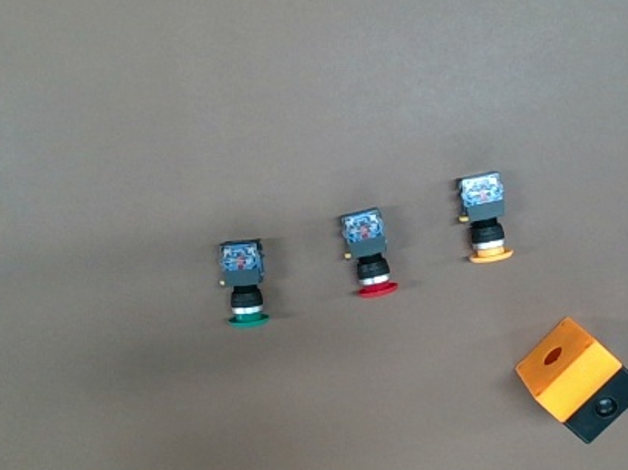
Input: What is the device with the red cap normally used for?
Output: It appears to be a push-button switch, which is normally pressed to control an electrical circuit, such as to stop a machine.
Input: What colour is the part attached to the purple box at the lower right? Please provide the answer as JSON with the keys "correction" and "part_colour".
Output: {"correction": "The box at the lower right is yellow-orange, not purple.", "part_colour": "black"}
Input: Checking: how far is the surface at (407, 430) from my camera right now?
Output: Around 585 millimeters
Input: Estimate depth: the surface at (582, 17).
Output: Around 514 millimeters
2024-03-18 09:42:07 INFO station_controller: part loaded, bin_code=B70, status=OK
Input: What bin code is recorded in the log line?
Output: The bin code recorded in the log line is B70.
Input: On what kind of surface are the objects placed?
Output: The objects are placed on a plain, smooth, greyish-brown surface.
